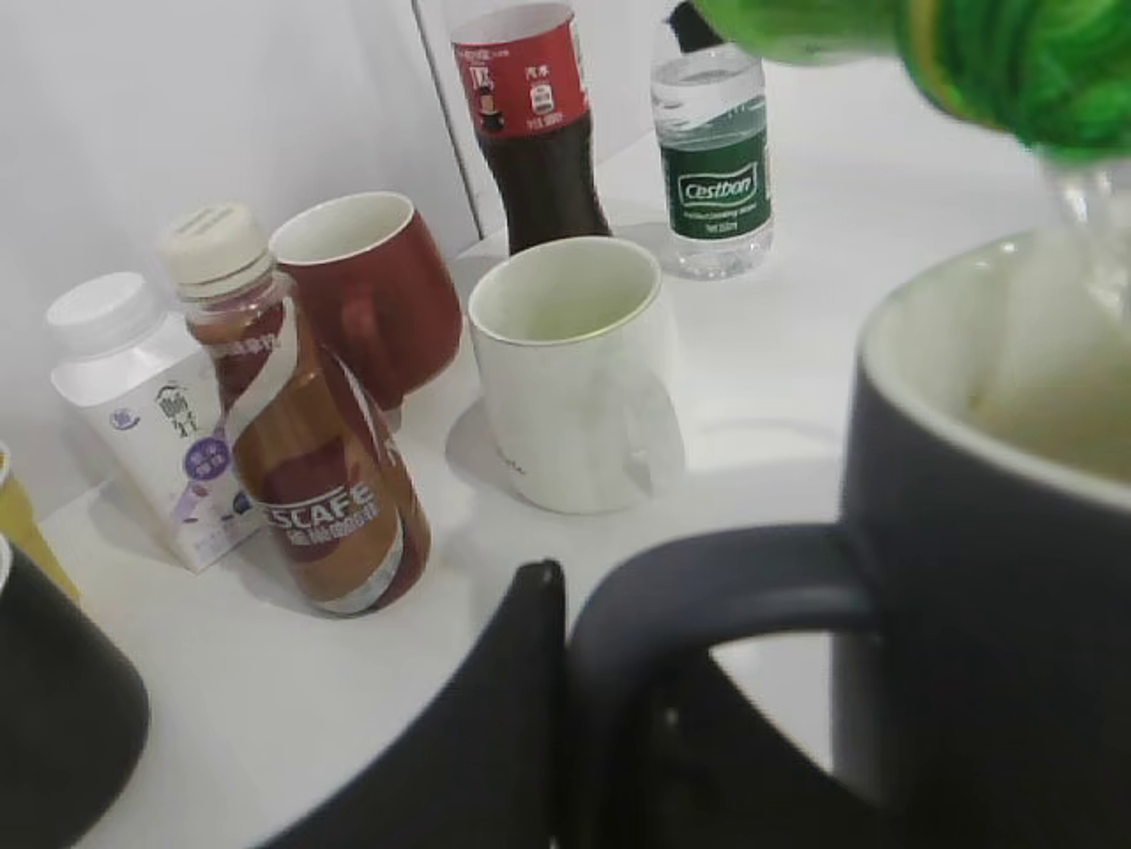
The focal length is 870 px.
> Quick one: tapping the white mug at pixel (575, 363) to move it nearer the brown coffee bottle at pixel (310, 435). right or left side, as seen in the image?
Right.
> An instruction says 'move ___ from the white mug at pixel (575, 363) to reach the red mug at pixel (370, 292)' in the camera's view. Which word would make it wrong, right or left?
Right.
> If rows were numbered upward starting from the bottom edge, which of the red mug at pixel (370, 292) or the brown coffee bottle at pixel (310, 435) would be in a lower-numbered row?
The brown coffee bottle.
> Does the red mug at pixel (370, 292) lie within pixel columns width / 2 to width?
No.
